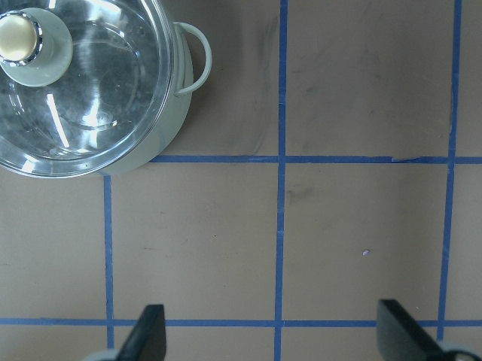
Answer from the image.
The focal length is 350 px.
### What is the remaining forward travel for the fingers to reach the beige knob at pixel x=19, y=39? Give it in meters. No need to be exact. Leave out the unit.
0.14

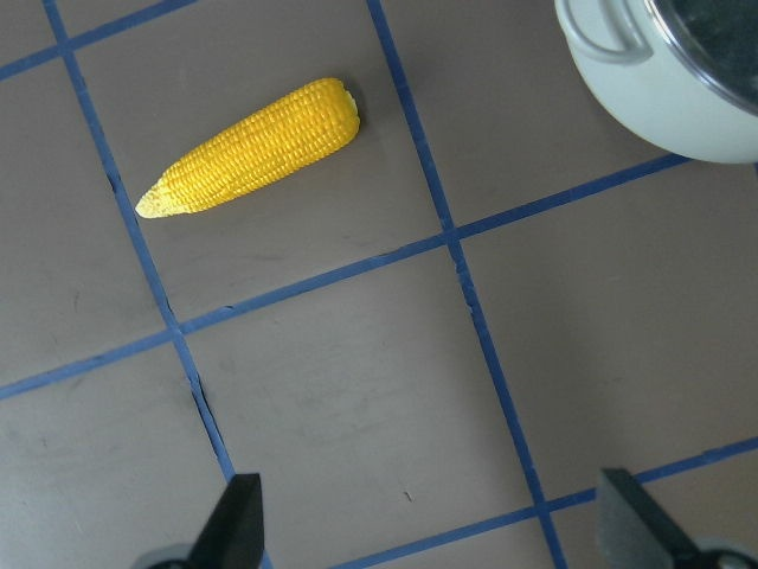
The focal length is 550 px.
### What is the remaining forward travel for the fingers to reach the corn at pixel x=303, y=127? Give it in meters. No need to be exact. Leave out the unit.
0.24

